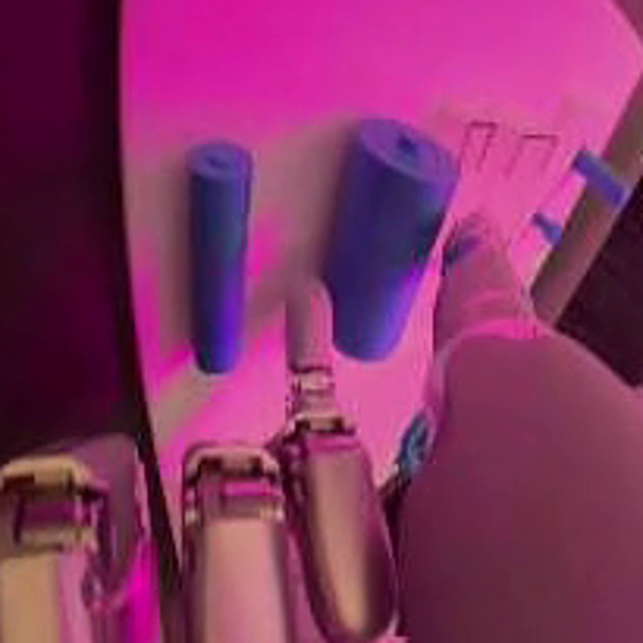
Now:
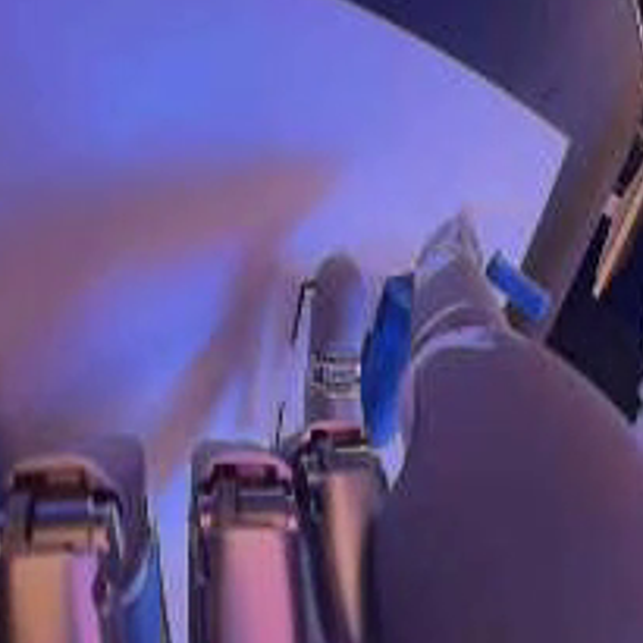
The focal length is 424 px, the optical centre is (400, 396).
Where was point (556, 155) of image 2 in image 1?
[636, 62]
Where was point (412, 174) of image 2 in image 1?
[531, 52]
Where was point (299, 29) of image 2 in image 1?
out of view
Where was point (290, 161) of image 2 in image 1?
[458, 20]
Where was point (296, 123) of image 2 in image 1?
out of view
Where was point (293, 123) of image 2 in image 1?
out of view
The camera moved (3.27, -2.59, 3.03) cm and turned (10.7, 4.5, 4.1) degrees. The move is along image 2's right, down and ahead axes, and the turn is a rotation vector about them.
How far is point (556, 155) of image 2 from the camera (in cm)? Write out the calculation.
Match in image 1: (636, 62)
Lens distortion: too large to triangulate
Depth: about 28.9 cm
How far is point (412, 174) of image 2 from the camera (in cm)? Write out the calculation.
Match in image 1: (531, 52)
Lens distortion: too large to triangulate
Depth: about 15.4 cm
